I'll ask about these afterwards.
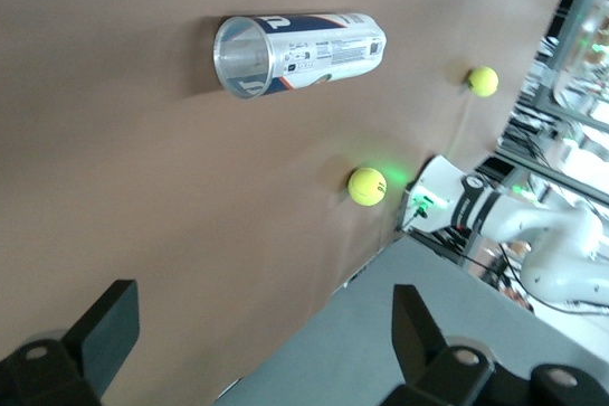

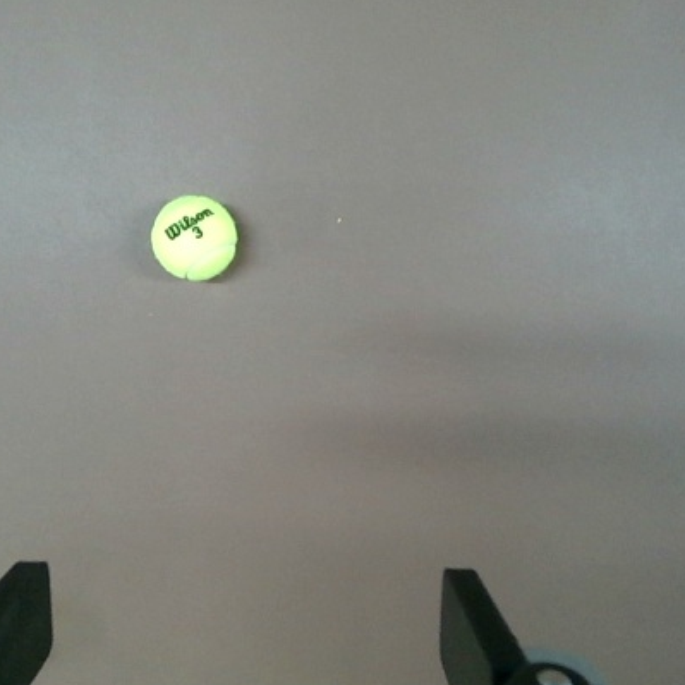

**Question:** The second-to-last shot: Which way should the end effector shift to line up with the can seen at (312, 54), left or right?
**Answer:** Right.

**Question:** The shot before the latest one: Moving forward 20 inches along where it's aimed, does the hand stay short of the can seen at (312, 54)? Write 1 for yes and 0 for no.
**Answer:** 0

